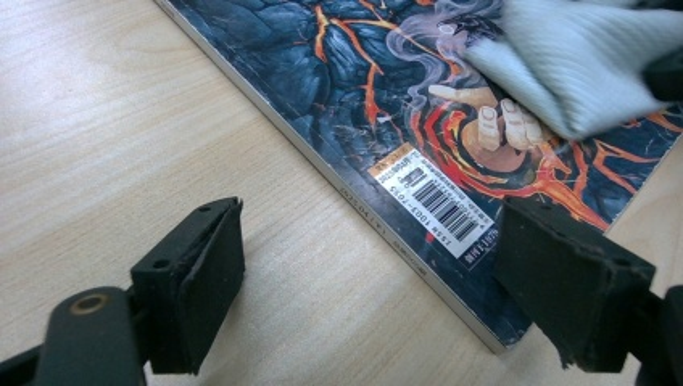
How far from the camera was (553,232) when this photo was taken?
7.1 centimetres

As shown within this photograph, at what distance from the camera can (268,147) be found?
0.128 m

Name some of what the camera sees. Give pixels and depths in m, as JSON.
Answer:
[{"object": "cloth", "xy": [564, 65], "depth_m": 0.135}, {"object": "white barcode label", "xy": [432, 198], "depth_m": 0.114}]

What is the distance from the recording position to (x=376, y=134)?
125 mm

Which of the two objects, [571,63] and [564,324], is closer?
[564,324]

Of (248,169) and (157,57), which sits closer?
(248,169)

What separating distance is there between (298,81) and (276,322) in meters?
0.088

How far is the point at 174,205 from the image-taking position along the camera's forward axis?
0.365ft

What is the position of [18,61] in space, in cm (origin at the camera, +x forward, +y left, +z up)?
(13.5, 12.5, 5.1)

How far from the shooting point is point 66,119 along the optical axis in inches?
4.87

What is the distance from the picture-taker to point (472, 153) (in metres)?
0.125

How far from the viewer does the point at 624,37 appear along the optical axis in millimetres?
133

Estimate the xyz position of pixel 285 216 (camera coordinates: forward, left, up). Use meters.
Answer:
(0.114, 0.018, -0.008)

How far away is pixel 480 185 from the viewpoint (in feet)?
0.389

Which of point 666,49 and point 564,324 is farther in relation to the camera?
point 666,49

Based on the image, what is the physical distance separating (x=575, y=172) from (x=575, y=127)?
1.9 cm

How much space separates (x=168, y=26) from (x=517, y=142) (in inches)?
6.21

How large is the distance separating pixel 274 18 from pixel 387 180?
9.4 cm
